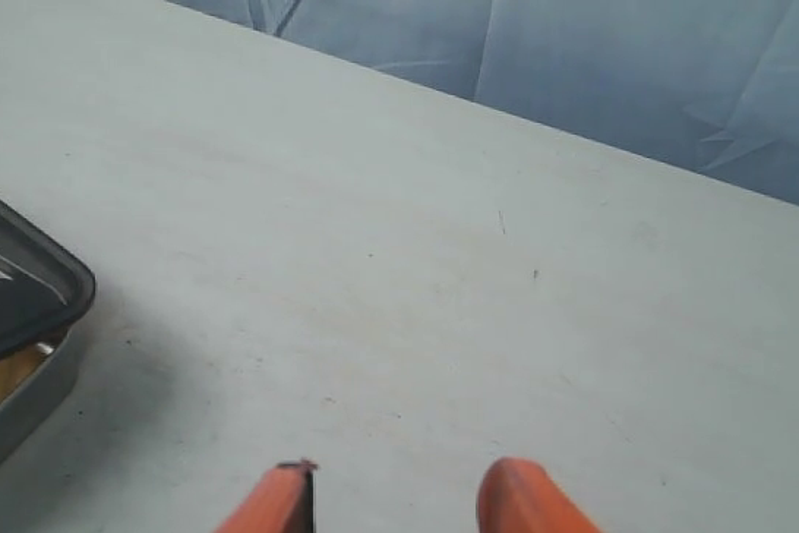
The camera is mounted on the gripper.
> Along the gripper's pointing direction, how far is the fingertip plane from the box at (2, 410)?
Looks like 264 millimeters.
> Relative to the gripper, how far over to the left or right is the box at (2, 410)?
Should be 224 millimeters to the left.
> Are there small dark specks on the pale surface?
Yes, several small dark specks are scattered across it.
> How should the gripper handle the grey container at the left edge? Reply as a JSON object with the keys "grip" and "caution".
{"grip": "Move left until the whole container is in view, then close gently on its rim or side.", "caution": "Keep it level, since there seems to be something inside and the dark piece on top may slide off."}
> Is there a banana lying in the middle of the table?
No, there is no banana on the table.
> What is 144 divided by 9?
It is 16.
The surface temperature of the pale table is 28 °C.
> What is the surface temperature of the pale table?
The pale table's surface temperature is 28 °C.
